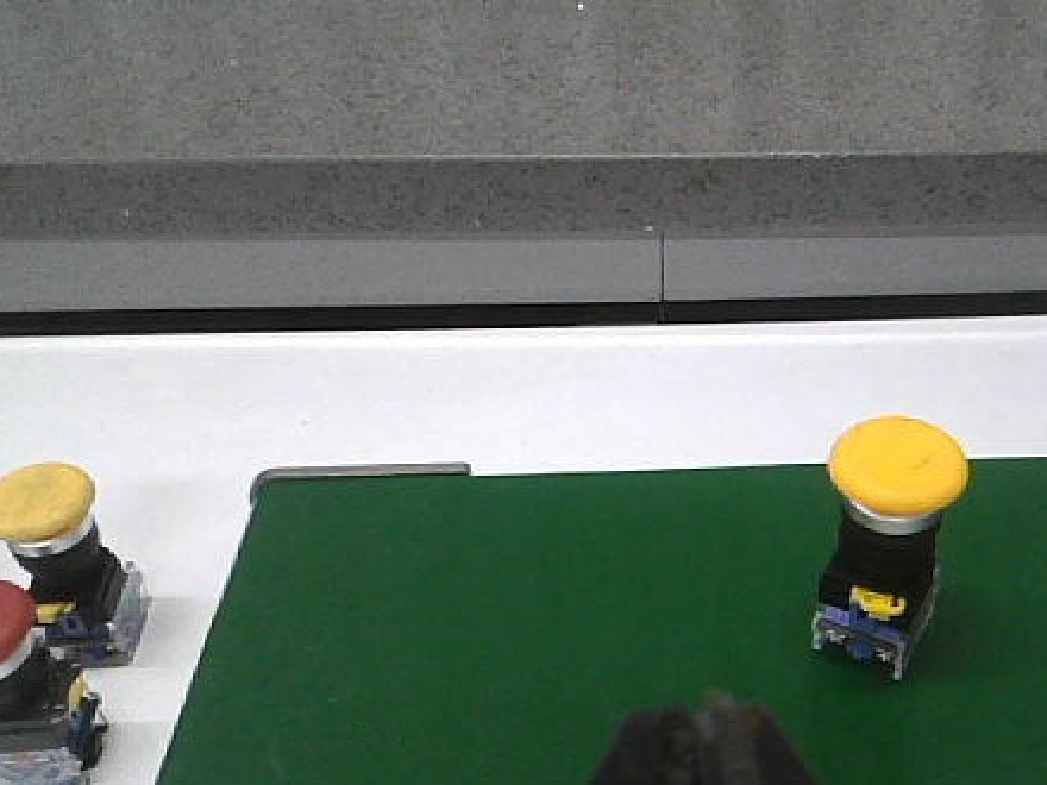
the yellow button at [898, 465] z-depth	32.1 cm
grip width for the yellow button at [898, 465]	3.7 cm
